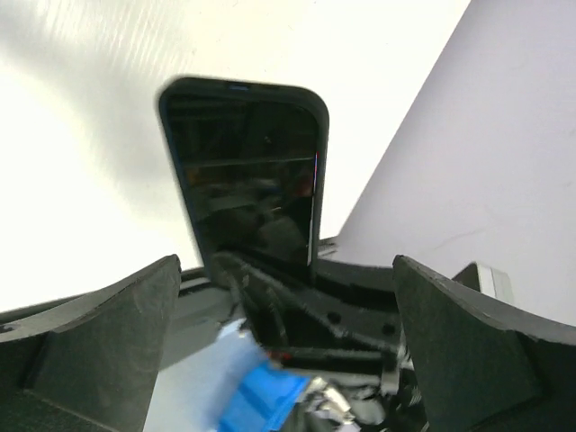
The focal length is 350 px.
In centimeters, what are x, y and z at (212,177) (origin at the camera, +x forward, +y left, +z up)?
(17.5, 3.8, 2.2)

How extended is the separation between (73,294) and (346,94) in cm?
39.0

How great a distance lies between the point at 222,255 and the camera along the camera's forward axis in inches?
8.34

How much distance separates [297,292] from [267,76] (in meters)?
0.211

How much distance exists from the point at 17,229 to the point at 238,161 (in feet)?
0.502

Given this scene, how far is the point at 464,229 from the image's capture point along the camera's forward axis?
75.5cm

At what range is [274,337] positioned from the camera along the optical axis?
0.773ft

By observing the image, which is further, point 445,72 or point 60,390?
point 445,72

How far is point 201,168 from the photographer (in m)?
0.170

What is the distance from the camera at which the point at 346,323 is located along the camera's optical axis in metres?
0.210

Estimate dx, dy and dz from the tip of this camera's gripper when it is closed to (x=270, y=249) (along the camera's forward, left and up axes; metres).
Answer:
(0.065, 0.010, 0.000)

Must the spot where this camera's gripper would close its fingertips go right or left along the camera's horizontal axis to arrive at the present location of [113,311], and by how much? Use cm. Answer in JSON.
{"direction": "left", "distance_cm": 4.5}

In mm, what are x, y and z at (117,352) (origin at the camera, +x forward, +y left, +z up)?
(94, 46, -35)

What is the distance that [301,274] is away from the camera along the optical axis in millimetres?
224

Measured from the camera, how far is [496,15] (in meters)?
0.701

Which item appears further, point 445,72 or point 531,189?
point 445,72

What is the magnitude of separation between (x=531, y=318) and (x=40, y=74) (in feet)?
0.758

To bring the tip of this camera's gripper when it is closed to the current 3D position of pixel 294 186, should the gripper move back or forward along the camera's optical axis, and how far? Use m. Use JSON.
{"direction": "forward", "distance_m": 0.033}

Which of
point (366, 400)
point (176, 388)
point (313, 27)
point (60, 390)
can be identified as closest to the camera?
point (60, 390)

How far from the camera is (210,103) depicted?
0.480 feet

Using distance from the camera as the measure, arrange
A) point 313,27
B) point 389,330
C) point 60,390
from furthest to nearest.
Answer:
point 313,27
point 389,330
point 60,390

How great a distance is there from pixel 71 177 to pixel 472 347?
0.238 m

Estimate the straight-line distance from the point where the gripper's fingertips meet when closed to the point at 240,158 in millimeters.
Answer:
56

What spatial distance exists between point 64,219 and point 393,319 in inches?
8.84

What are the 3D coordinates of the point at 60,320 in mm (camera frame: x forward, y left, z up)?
(80, 52, -23)

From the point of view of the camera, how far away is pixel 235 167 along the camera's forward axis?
6.79 inches

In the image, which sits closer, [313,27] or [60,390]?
[60,390]
